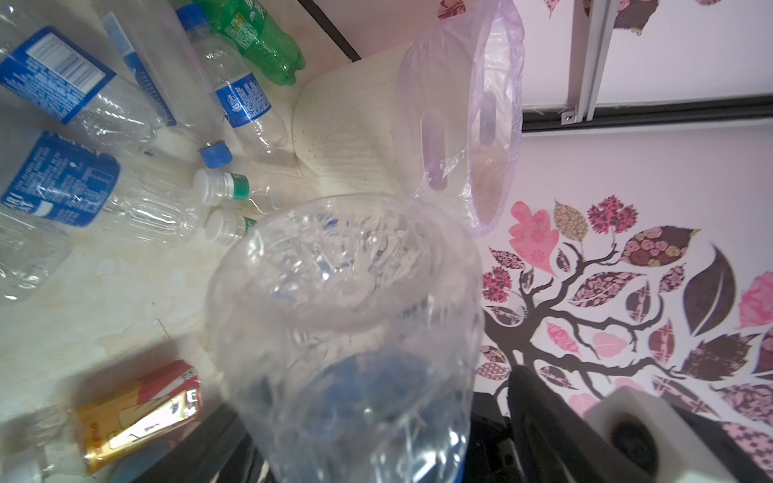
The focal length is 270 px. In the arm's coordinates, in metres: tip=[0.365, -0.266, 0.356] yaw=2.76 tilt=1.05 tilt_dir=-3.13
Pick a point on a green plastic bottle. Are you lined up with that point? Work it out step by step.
Green plastic bottle: pixel (240, 19)
Spot straight below the gripper: (93, 260)
Error right in the picture: about 0.124 m
Error up in the picture: about 0.246 m
Picture right, in the arm's axes = (cos(yaw), sin(yaw)) = (cos(2.76), sin(2.76)) = (-0.928, 0.372)
Picture up, in the arm's axes = (-sin(yaw), cos(yaw)) = (-0.372, -0.928)
Move = error right * picture right + error up * picture up = 0.124 * (-0.928, 0.372) + 0.246 * (-0.372, -0.928) = (-0.207, -0.182) m
Target = tip + move = (0.365, -0.266) + (-0.207, -0.182) = (0.158, -0.448) m
Distance to move = sqrt((-0.207)^2 + (-0.182)^2) = 0.276 m
Lined up (within 0.02 m)? 0.276 >= 0.02, so no
